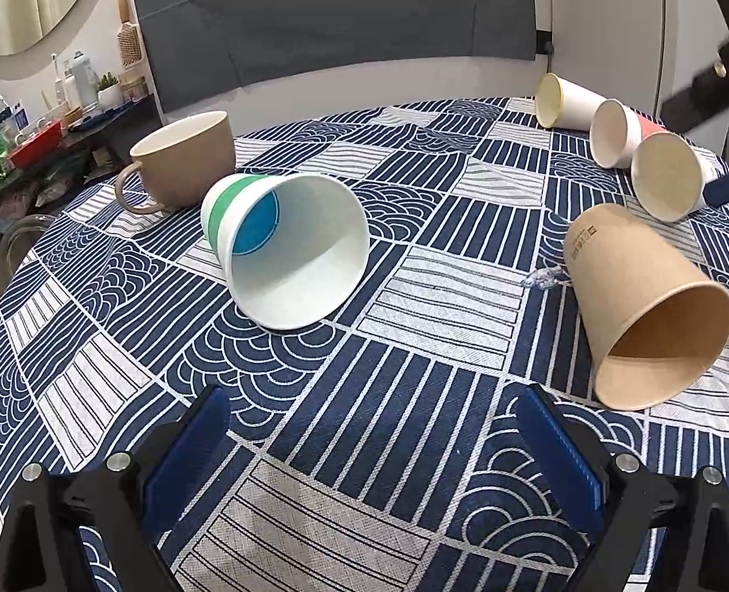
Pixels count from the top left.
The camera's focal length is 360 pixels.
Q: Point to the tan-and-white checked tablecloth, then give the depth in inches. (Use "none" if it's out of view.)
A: none
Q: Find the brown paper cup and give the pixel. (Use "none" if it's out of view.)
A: (644, 309)
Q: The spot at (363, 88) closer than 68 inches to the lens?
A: Yes
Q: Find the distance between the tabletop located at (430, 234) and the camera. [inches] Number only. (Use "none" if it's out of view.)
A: 8.9
